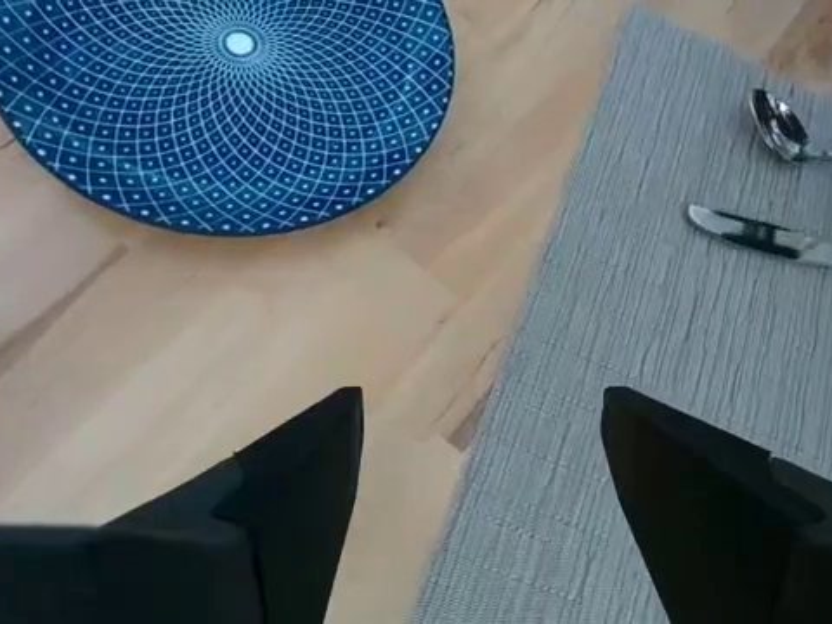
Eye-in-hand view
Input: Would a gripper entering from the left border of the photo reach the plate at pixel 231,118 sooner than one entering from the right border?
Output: Yes.
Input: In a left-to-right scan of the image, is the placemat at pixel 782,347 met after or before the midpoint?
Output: After.
